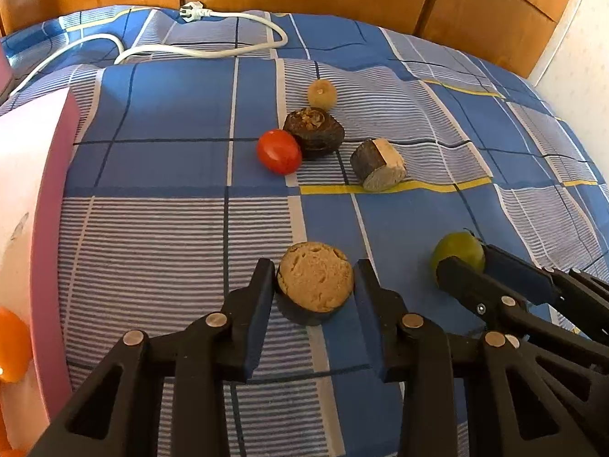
For the red tomato at (279, 151), the stationary target, which direction must the cut chunk at (378, 165) be moved horizontally in the image?
Left.
The cut fruit at (315, 282) doesn't move, so does the small tan ball at (322, 94) have to travel farther from the camera or closer to the camera to get to it?
Closer.
Is a gripper opening of 6 cm wide enough to fit around the red tomato at (279, 151)?
Yes.
Against the red tomato at (279, 151), is the cut fruit at (315, 282) nearer to or farther from the camera? Reply closer or farther.
Closer.
Tell me if the red tomato at (279, 151) is up or down from the cut fruit at (315, 282) in this photo.
Up.
If the cut fruit at (315, 282) were slid to the cut chunk at (378, 165), which way would it move in the image, down or up?
Up.
Which way does the cut chunk at (378, 165) have to go in the picture to reach the small tan ball at (322, 94)? Up or down?
Up.
